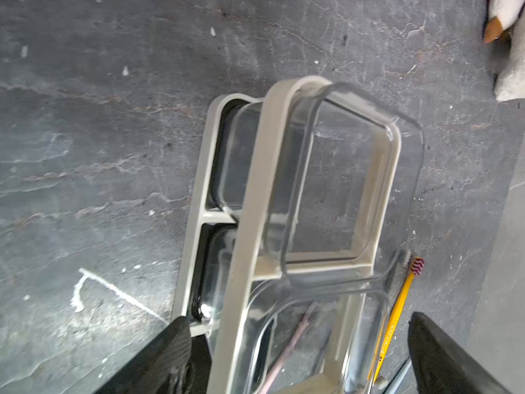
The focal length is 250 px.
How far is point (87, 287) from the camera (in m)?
0.151
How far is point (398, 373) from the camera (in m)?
0.423
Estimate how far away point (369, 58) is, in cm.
25.0
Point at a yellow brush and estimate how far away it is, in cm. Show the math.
Pixel: (414, 270)
Edge pixels: (378, 360), (419, 257)
Size in pixels = √((419 - 378)² + (360 - 257)²) = 111 px
True size ≈ 15.4 cm
Distance from the camera = focal length × true size / size in pixels = 250 × 15.4 / 111 = 34.7 cm
